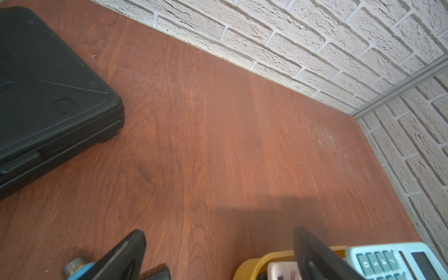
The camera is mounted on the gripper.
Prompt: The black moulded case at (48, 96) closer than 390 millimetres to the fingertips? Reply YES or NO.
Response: YES.

